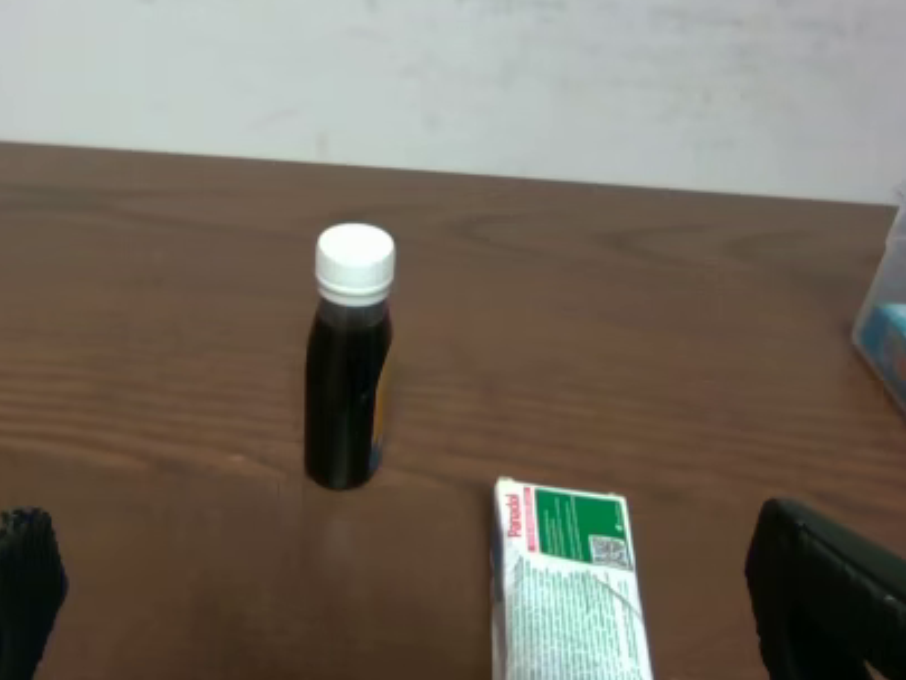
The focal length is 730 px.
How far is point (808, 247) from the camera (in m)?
0.547
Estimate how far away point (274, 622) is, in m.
0.263
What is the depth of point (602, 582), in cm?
25.0
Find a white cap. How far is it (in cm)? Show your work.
Pixel: (350, 267)
Edge pixels: (355, 224), (355, 305)
Span in the image = 305 − 224 = 81 px
Actual span ≈ 3.1 cm
Depth = focal length × actual span / span in the image = 730 × 3.1 / 81 = 27.9 cm
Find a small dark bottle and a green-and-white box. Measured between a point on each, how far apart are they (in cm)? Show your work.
Small dark bottle: pixel (350, 341), depth ≈ 28.0 cm
Green-and-white box: pixel (569, 627), depth ≈ 23.3 cm
Offset across the image ≈ 11.5 cm
Depth offset = 28.0 − 23.3 = 4.7 cm
Distance = √(offset across the image² + depth offset²) = √(11.5² + 4.7²) = 12.4 cm
